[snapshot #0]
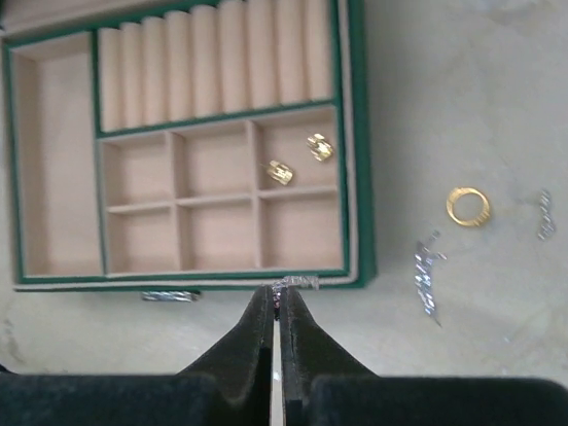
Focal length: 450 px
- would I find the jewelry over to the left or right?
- right
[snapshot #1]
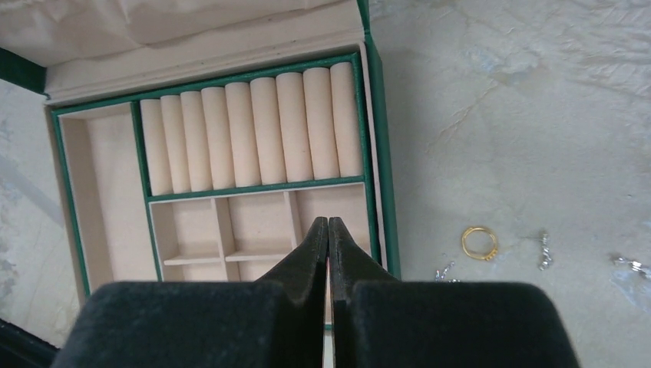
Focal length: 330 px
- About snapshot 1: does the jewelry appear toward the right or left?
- right
